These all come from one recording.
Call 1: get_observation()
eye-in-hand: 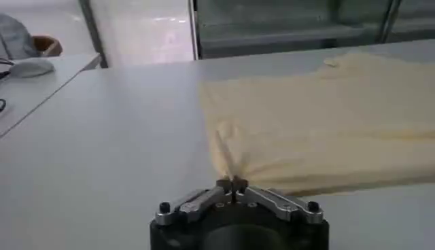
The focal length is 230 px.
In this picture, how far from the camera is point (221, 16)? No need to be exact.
1424 mm

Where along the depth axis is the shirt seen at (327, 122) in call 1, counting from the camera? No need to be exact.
328 mm

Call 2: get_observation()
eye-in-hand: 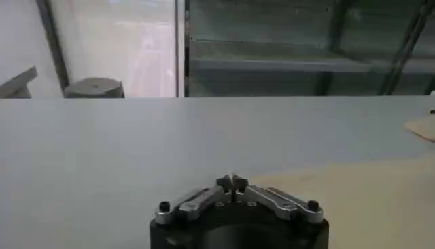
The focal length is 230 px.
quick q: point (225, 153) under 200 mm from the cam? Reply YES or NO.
NO

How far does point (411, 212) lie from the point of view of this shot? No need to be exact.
209 mm

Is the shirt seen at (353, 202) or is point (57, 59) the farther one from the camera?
Point (57, 59)

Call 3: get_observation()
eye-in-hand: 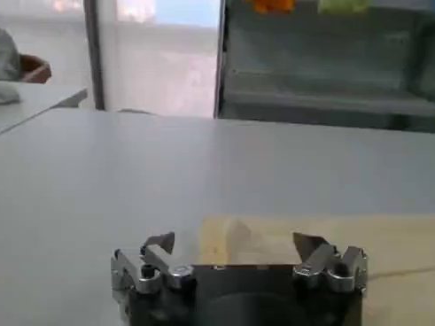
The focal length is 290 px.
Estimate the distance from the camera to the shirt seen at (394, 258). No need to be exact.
258 mm

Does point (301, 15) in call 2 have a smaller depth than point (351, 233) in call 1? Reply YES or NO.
NO

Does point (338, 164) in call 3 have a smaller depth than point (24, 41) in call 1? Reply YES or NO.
YES

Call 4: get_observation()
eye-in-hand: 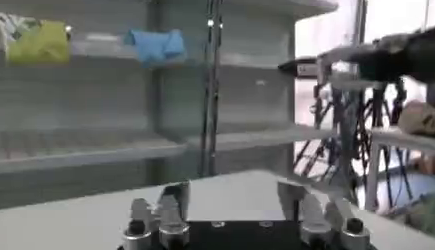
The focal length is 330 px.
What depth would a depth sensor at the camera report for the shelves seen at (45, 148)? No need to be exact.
1103 mm

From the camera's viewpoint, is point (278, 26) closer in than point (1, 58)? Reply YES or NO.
NO

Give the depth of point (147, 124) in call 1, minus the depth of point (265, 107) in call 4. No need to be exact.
-1653 mm

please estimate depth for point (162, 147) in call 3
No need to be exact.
450 mm

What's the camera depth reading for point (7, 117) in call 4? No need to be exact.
1265 mm

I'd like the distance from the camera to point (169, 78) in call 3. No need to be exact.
1670 mm

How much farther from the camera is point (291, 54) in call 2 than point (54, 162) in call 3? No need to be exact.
729 mm

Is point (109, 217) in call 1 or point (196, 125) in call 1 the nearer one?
Point (109, 217) in call 1

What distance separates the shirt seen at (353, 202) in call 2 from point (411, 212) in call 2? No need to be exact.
51 mm

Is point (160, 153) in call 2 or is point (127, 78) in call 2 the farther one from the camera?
Point (127, 78) in call 2

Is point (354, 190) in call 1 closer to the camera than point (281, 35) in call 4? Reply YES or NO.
YES

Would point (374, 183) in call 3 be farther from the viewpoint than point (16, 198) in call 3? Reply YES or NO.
YES

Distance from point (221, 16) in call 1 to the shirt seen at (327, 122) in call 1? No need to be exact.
1308 mm

